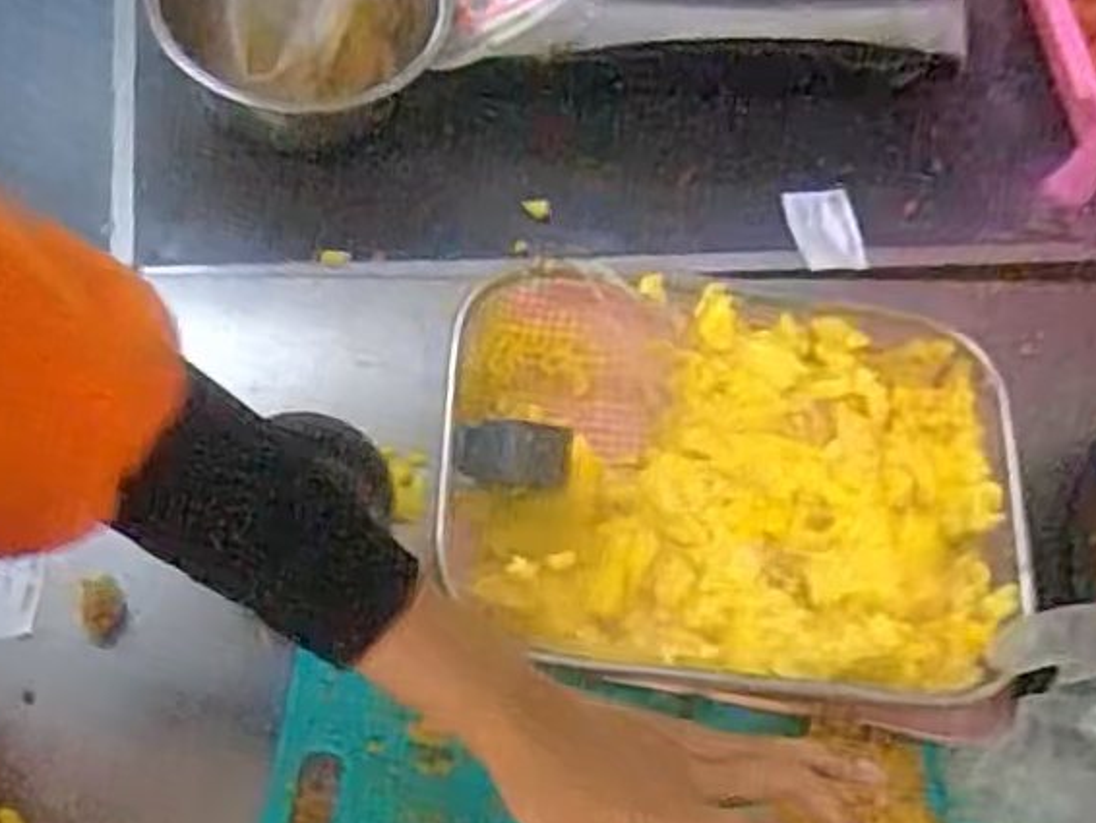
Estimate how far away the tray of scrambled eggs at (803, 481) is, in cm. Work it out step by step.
Opposite edges: (441, 444), (1028, 545)
Actual size ≈ 29.9 cm
Size in pixels = √((1028 − 441)² + (545 − 444)²) = 596 px
Focal length ≈ 1200 px
Distance from the camera = focal length × actual size / size in pixels = 1200 × 29.9 / 596 = 60.2 cm
